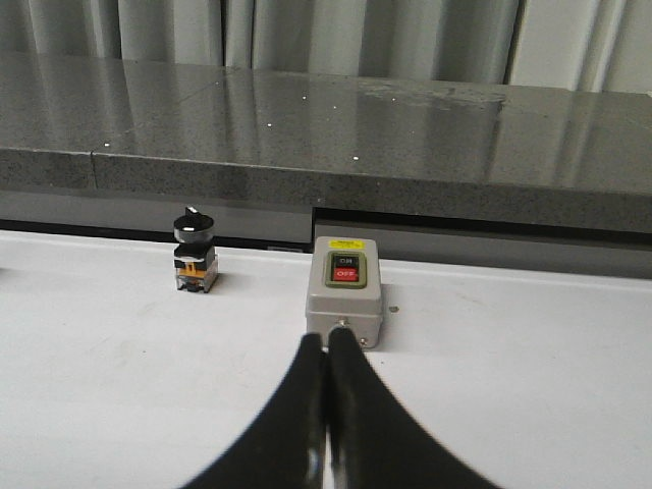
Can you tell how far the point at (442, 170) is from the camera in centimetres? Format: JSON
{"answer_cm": 50.8}
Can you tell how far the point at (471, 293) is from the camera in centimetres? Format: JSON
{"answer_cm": 47.9}
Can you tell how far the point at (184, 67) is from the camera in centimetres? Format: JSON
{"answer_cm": 100.2}
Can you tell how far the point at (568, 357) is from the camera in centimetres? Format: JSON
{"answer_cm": 40.3}
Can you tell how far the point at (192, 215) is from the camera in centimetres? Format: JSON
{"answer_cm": 44.0}
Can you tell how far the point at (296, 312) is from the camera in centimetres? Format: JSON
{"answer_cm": 43.9}
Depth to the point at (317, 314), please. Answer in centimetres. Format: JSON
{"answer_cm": 38.1}
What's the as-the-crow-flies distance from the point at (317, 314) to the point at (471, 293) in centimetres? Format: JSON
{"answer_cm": 17.5}
